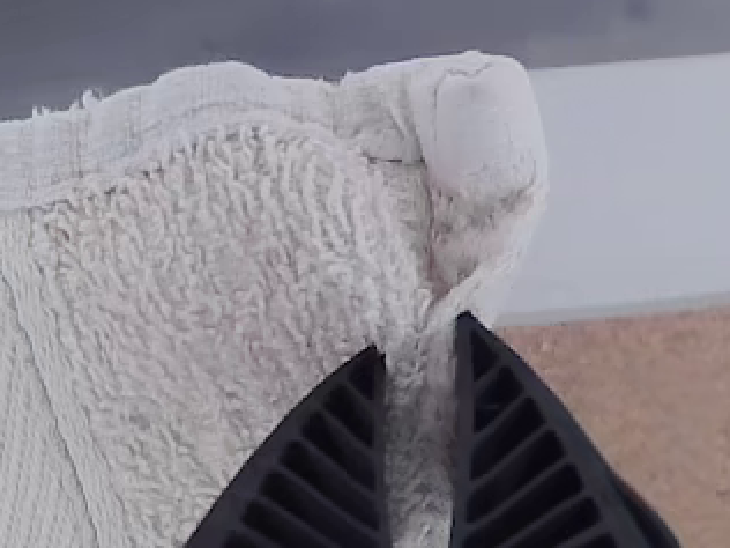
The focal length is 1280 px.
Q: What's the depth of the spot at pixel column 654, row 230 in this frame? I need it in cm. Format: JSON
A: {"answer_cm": 25.3}
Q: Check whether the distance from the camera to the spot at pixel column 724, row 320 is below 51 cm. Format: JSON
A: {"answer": true}
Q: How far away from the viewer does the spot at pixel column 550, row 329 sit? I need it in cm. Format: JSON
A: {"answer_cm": 24.5}
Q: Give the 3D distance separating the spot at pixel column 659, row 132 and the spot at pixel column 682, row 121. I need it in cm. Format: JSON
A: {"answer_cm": 0.6}
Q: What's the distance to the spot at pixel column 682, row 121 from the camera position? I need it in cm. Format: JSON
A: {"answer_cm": 26.3}
